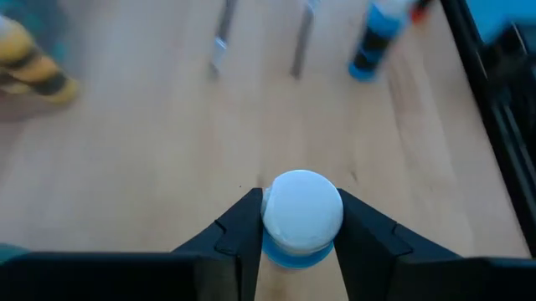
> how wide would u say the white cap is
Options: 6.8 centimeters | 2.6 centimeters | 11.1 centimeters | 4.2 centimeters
2.6 centimeters
